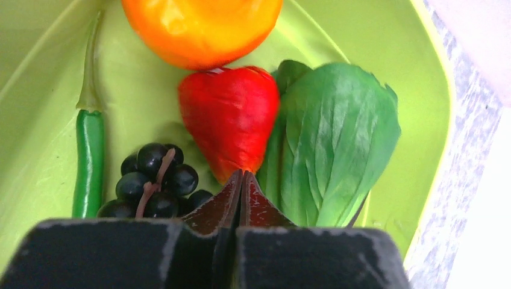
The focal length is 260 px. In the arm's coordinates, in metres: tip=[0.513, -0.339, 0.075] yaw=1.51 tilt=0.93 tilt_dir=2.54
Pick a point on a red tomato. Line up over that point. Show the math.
Red tomato: at (226, 114)
Spot straight below the gripper: (213, 164)
Offset right in the image ≈ -0.016 m (as if seen from straight overhead; perspective puts the point's pixel right of the landing spot)
Offset up in the image ≈ 0.035 m
Image right, in the arm's axes = (cos(yaw), sin(yaw)) = (cos(1.51), sin(1.51)) = (0.061, 0.998)
Image up, in the arm's axes = (-sin(yaw), cos(yaw)) = (-0.998, 0.061)
Move = offset right × image right + offset up × image up = -0.016 × (0.061, 0.998) + 0.035 × (-0.998, 0.061) = (-0.036, -0.014) m
Target = tip + move = (0.513, -0.339) + (-0.036, -0.014) = (0.477, -0.353) m
Distance to move = √((-0.036)² + (-0.014)²) = 0.039 m
Lined up to begin with (within 0.02 m)? 0.039 ≥ 0.02, so no
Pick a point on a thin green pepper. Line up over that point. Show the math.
Thin green pepper: at (89, 156)
Spot straight below the gripper: (213, 164)
Offset right in the image ≈ -0.074 m
Offset up in the image ≈ 0.013 m
Image right, in the arm's axes = (cos(yaw), sin(yaw)) = (cos(1.51), sin(1.51)) = (0.061, 0.998)
Image up, in the arm's axes = (-sin(yaw), cos(yaw)) = (-0.998, 0.061)
Move = offset right × image right + offset up × image up = -0.074 × (0.061, 0.998) + 0.013 × (-0.998, 0.061) = (-0.017, -0.073) m
Target = tip + move = (0.513, -0.339) + (-0.017, -0.073) = (0.496, -0.412) m
Distance to move = √((-0.017)² + (-0.073)²) = 0.075 m
Lined up to begin with (within 0.02 m)? 0.075 ≥ 0.02, so no
